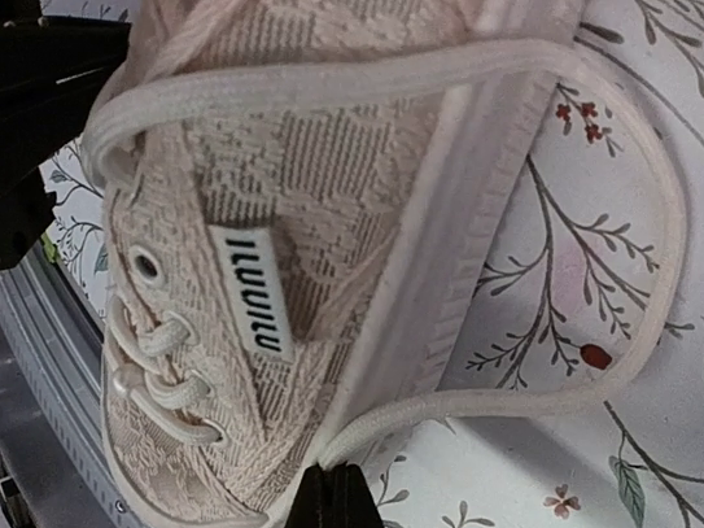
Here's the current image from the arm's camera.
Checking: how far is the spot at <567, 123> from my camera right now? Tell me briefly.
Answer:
Depth: 9.3 cm.
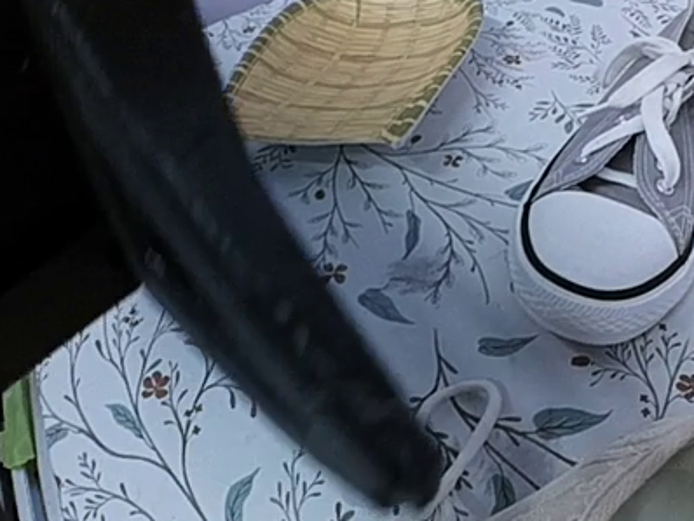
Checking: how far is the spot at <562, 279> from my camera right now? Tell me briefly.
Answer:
Depth: 21.9 cm.
